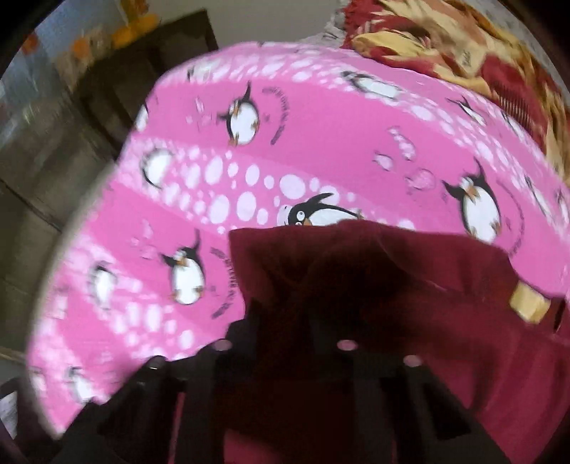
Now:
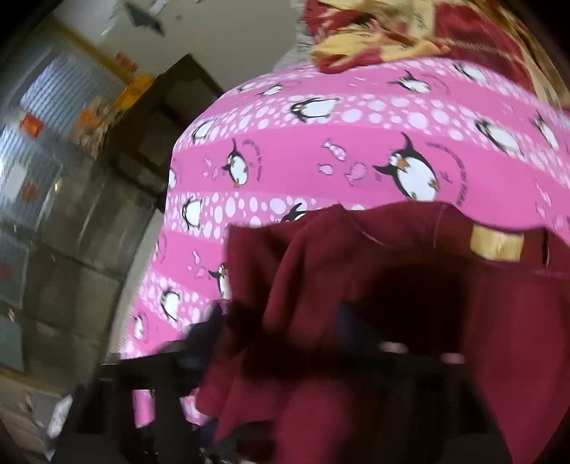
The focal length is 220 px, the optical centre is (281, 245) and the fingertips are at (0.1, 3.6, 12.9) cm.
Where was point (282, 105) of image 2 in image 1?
[330, 66]
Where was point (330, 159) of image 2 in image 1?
[392, 151]
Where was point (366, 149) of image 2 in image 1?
[438, 158]
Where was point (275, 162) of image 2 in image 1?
[308, 127]
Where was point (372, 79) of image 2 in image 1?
[430, 87]
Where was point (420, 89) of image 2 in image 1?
[479, 120]
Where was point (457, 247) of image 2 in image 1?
[502, 300]
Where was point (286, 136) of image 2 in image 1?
[335, 100]
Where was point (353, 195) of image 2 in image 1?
[407, 207]
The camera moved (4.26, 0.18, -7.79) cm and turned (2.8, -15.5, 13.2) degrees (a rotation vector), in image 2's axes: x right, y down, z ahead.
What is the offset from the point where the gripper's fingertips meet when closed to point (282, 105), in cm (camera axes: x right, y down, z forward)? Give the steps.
Match in image 1: (330, 66)
Lens distortion: large, but it mostly cancels out here
With the camera's turn undone = (330, 66) rotated by (-2.8, 15.5, -13.2) degrees = (349, 57)
Parallax in x = 349 - 282 = 67 px
Pixels from centre = 349 - 281 = 68 px
Depth = (focal length * move right - pixels from centre * move ahead) / parallax = (220 * 4.26 - 68 * (-7.79)) / 67 = (937.2 - (-529.72)) / 67 = 1466.92 / 67 = 21.9 cm
Right of the camera ~ 0.2 cm
Down from the camera ~ -16.4 cm
Offset = (right, down, depth) - fingertips = (0.2, -16.4, 21.9) - (0.1, 3.6, 12.9) = (0.1, -20.0, 9.0) cm
Between the fingers? no
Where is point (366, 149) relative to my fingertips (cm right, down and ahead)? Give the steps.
Match in image 1: (438, 158)
Lens distortion: too large to triangulate
Depth by eye ~ 15.9 cm
Right of the camera ~ 7.1 cm
Down from the camera ~ -8.0 cm
Offset = (right, down, depth) - fingertips = (7.1, -8.0, 15.9) - (0.1, 3.6, 12.9) = (7.0, -11.6, 3.0) cm
Between the fingers? no
